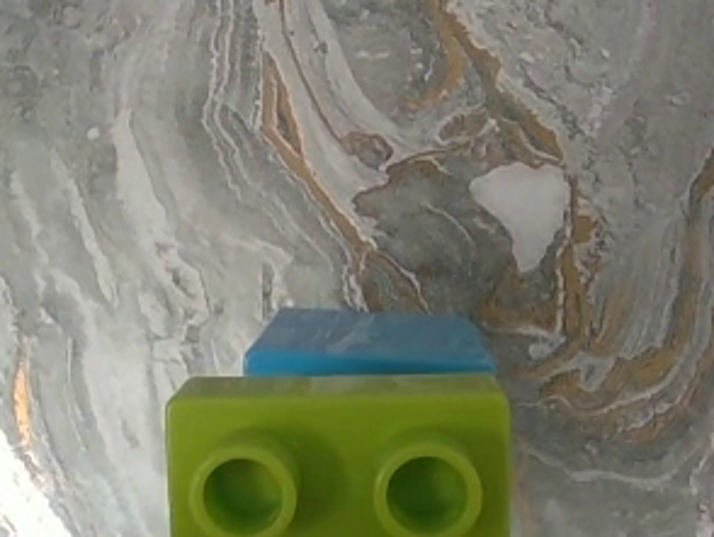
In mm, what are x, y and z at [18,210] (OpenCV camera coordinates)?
(-71, -12, 196)

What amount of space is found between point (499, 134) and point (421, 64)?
2.1 centimetres

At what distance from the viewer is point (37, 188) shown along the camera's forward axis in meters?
0.196

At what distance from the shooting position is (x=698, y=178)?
0.192 m

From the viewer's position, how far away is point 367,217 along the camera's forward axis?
0.638 ft

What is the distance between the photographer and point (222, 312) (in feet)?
0.645

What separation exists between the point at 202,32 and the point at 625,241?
9.6cm

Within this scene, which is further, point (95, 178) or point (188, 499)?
point (95, 178)

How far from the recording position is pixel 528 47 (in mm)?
191

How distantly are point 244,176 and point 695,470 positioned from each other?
111mm

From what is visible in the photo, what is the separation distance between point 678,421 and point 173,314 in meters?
0.106

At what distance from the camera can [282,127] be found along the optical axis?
194 millimetres

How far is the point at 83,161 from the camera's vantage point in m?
0.195

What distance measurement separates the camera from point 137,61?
0.635 ft

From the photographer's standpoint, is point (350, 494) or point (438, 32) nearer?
point (350, 494)

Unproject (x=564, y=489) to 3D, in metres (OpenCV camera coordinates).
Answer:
(0.043, 0.046, 0.197)

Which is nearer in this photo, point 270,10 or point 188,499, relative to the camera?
point 188,499

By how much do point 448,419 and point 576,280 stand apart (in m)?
0.115

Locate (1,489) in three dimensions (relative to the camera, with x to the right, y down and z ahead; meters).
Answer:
(-0.076, 0.047, 0.201)

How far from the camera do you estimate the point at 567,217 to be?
19.3cm
